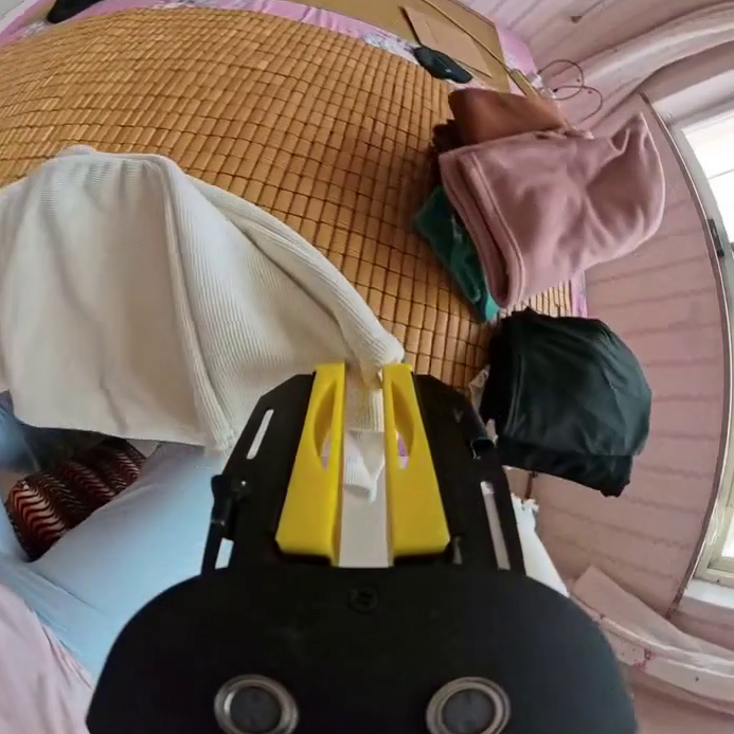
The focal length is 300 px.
farther from viewpoint the spot at pixel [306, 218] vs the spot at pixel [436, 316]:
the spot at pixel [436, 316]
farther from viewpoint the spot at pixel [185, 597] vs the spot at pixel [249, 168]:
the spot at pixel [249, 168]
measured depth of the spot at pixel [330, 201]:
46.9cm
